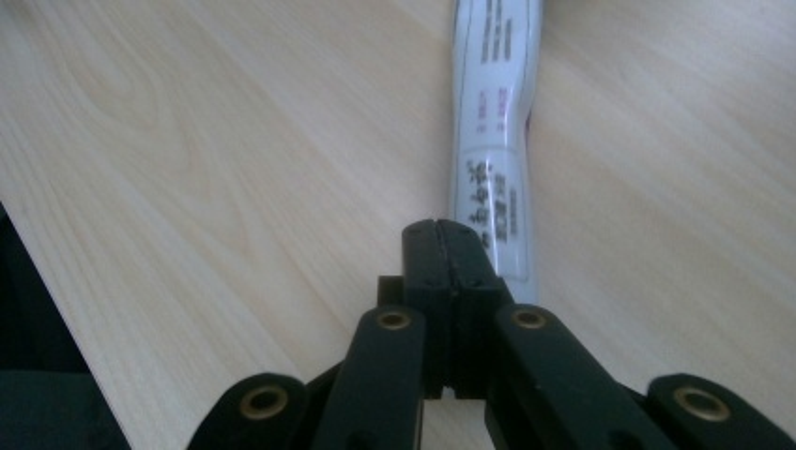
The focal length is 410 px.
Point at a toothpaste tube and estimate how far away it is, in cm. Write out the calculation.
Position in the image: (498, 23)
Edges: (456, 150), (525, 151)
Apparent size = sqrt((525 - 456)^2 + (151 - 150)^2) = 69 px
True size: about 2.5 cm
Depth = focal length * true size / apparent size = 410 * 2.5 / 69 = 14.9 cm
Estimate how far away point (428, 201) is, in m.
0.16
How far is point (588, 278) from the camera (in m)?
0.15
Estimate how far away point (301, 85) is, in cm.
18.6
